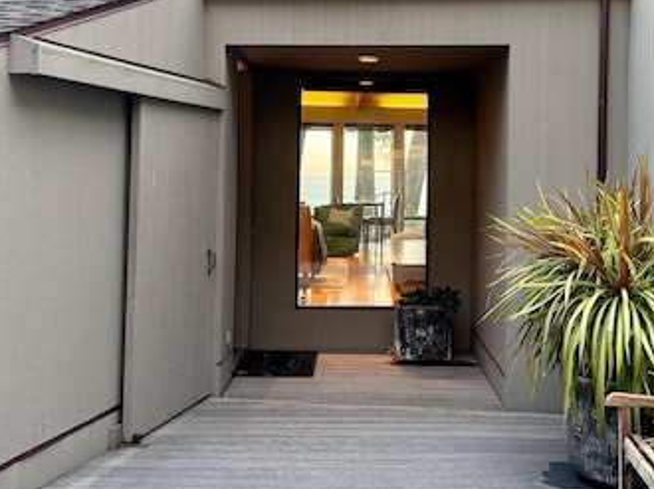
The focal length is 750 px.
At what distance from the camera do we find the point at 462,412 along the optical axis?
17.2 feet

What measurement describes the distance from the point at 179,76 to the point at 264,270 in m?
2.86

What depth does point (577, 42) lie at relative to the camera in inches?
196

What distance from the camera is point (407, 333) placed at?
273 inches

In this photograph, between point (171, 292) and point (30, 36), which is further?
point (171, 292)

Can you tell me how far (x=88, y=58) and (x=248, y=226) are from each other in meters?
3.47

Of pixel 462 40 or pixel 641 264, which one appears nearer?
pixel 641 264

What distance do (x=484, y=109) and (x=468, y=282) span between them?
1.80 m

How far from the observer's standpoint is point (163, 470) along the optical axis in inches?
166

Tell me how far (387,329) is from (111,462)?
3.51 meters

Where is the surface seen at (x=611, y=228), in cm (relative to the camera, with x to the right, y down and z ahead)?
(142, -8, 365)

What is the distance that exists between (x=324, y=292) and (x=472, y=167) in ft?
6.27

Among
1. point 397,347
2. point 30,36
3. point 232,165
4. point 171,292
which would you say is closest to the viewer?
point 30,36

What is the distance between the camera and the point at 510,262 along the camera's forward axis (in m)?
5.35

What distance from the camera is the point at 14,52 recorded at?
347 centimetres

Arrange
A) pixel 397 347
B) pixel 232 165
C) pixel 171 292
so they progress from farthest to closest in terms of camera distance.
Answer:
pixel 397 347, pixel 232 165, pixel 171 292

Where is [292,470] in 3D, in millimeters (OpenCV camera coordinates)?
(-172, 1184, 4186)

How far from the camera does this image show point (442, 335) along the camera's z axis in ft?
22.6

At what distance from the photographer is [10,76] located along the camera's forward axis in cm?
351

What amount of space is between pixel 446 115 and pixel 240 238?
2.33 meters

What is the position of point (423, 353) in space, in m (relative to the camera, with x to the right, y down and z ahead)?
(0.88, 0.97, 6.90)

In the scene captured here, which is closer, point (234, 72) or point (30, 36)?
point (30, 36)

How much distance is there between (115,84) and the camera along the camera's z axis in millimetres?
4126
